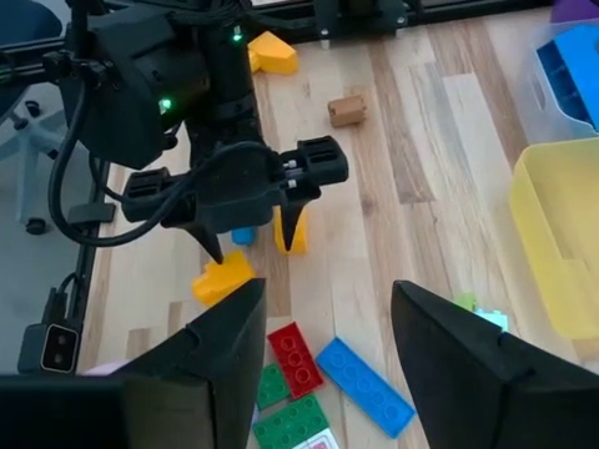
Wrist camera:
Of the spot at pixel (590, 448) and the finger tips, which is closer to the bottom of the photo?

the spot at pixel (590, 448)

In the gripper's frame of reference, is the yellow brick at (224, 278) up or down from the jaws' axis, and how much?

138 millimeters down

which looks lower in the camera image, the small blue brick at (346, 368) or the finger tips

the small blue brick at (346, 368)

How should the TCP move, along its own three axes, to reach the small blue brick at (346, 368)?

39 millimeters to the right / 202 millimeters down / 211 millimeters forward

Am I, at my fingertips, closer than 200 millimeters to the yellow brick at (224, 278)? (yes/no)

no

